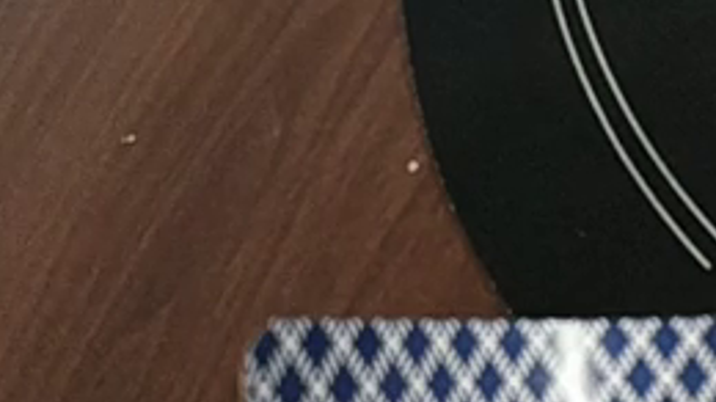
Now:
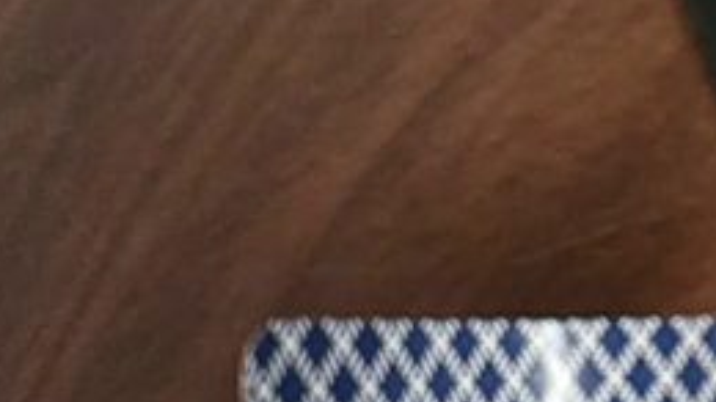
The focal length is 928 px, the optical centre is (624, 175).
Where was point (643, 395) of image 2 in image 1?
moved
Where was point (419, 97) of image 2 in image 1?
[348, 298]
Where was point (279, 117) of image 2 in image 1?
[281, 317]
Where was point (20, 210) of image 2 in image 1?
[142, 386]
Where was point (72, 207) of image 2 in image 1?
[174, 380]
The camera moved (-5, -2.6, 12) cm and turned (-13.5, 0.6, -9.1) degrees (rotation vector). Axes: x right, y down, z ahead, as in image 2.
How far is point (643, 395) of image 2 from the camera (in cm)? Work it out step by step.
Same point in image 1: it moved, so can't triangulate
Estimated depth ≈ 6.1 cm
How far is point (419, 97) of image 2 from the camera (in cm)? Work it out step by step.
Same point in image 1: (348, 298)
Lens distortion: too large to triangulate
Estimated depth ≈ 12.4 cm
